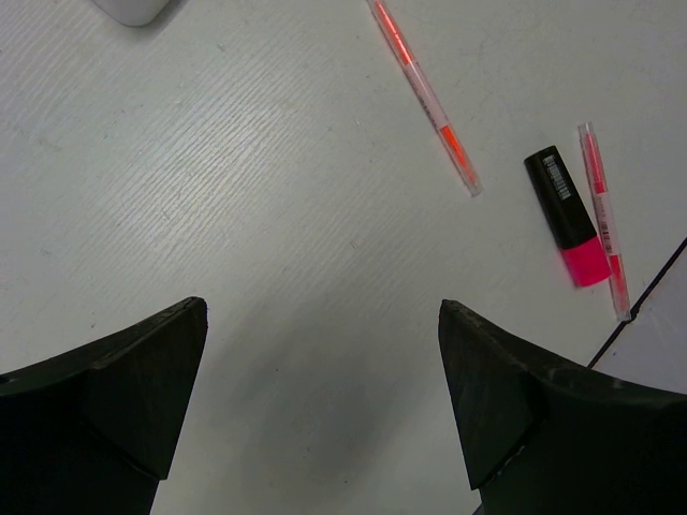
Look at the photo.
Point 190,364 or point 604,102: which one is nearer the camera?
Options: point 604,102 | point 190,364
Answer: point 190,364
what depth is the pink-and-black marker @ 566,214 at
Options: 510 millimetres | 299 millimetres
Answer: 299 millimetres
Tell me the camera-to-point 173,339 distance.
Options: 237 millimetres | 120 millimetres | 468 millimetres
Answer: 120 millimetres
